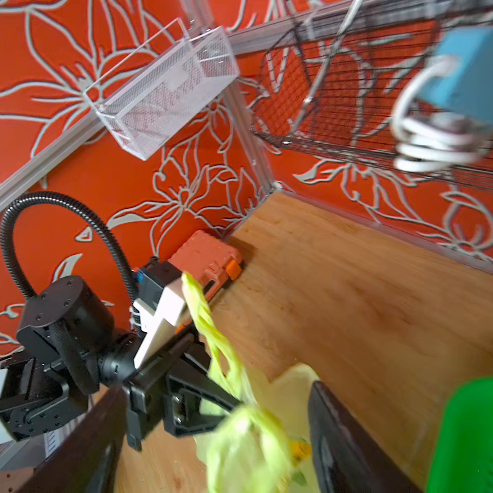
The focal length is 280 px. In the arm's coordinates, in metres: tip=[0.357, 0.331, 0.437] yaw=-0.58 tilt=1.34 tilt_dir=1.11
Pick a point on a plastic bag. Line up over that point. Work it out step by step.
Plastic bag: pixel (255, 454)
Going straight down, the gripper lands at: (274, 446)
Gap right in the image ≈ -0.013 m
Gap up in the image ≈ 0.000 m
Image right, in the arm's axes = (cos(yaw), sin(yaw)) = (cos(-0.58), sin(-0.58)) = (0.836, -0.548)
Image up, in the arm's axes = (-sin(yaw), cos(yaw)) = (0.548, 0.836)
Move = gap right × image right + gap up × image up = -0.013 × (0.836, -0.548) + 0.000 × (0.548, 0.836) = (-0.011, 0.007) m
New position = tip + move = (0.357, 0.331) + (-0.011, 0.007) = (0.346, 0.338) m
Length of the move = √((-0.011)² + 0.007²) = 0.013 m
Lined up to begin with (within 0.02 m)? 0.013 < 0.02, so yes
